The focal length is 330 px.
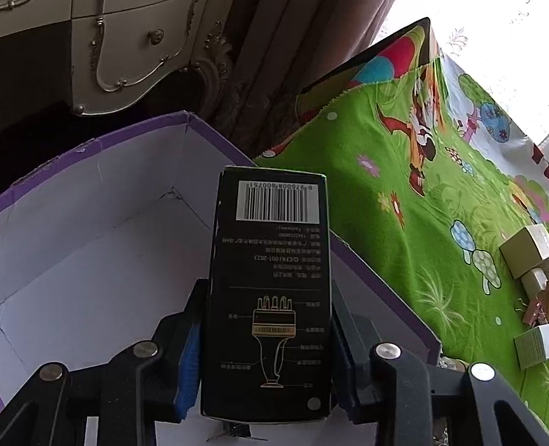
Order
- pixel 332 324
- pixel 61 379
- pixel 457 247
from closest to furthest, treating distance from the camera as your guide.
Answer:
pixel 61 379 < pixel 332 324 < pixel 457 247

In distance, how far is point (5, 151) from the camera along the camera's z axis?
74.1 centimetres

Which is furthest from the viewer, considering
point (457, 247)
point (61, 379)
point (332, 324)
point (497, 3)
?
point (497, 3)

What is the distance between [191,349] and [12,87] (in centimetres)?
102.5

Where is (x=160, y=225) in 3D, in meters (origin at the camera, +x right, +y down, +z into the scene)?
(-0.118, 0.003, 0.324)

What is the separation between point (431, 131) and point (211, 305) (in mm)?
470

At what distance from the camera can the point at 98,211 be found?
0.267 metres

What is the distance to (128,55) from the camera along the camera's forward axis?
428 millimetres

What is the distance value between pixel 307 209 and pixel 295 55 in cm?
63.5

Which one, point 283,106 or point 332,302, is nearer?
point 332,302

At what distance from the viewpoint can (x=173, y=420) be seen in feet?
0.214

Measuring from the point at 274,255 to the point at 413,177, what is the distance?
30.9cm

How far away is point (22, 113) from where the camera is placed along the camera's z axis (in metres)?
0.756

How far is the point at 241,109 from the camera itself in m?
0.744

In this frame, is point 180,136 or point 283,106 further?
point 283,106

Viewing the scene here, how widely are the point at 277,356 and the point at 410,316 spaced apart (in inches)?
7.37

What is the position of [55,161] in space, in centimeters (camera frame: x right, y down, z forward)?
(-15.4, -4.1, 19.0)

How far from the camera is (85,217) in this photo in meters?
0.257

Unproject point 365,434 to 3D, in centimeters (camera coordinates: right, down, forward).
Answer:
(7.6, 17.7, 22.5)

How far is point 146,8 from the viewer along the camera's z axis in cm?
38.1

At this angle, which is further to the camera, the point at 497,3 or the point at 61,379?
the point at 497,3

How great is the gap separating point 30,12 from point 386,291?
19.01 inches

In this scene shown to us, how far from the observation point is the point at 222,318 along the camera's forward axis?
0.094 meters
